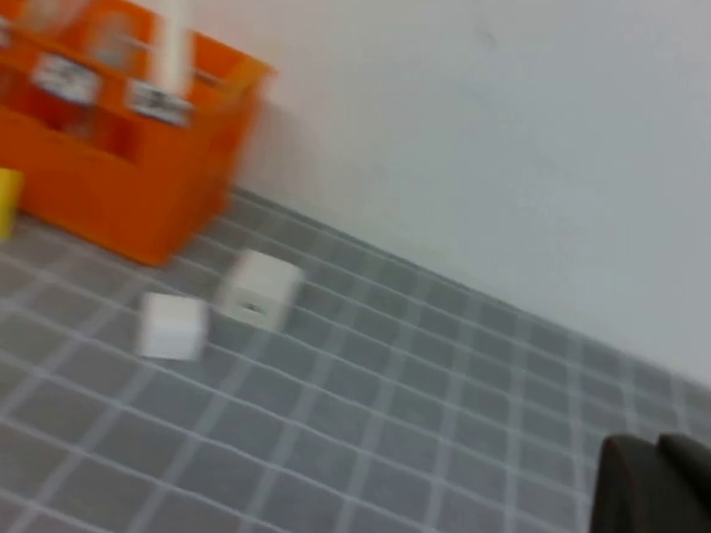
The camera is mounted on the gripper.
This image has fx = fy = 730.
Tell me whether the spot at pixel (693,56) is closer to the camera than the spot at pixel (502,192).
Answer: Yes
Camera distance of the spot at pixel (187,313) (centimetres)? Tell me briefly.
Answer: 50.2 centimetres.
Estimate the real-world distance between the spot at pixel (262,78) and the spot at pixel (299,367). In centimetres, please. Tell me briefly.
Answer: Somewhere around 24.0 centimetres.
How much larger is the depth of the spot at pixel (380,293) than that of the spot at pixel (299,367) (centimetres)? Tell me briefly.
Answer: 12.2 centimetres behind.
